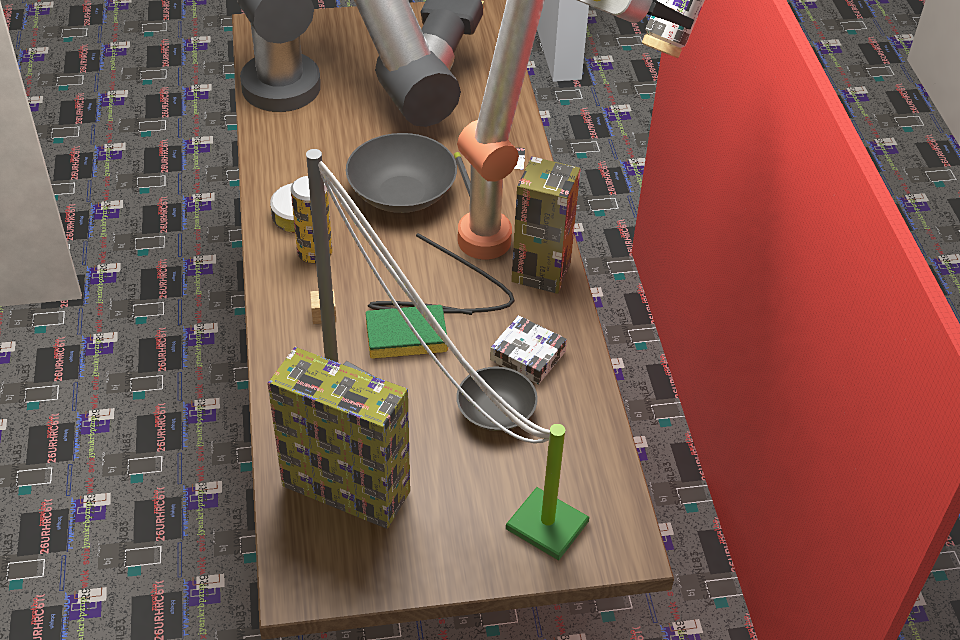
The distance from the bowl at (506, 388) to the point at (508, 359) is 0.04 meters.
Along the camera's viewing axis, the sponge at (399, 336) is 1.88 meters out.
Along the camera's viewing axis, the point at (359, 2) is 2.11 meters out.
The distance from the camera to the box at (544, 224) comes out to 1.89 meters.
The distance from the camera to the bowl at (506, 388) comes out to 1.84 meters.
Relative to the camera, the point at (409, 344) sits at a depth of 1.87 meters.
The point at (691, 524) is at a depth of 2.56 meters.
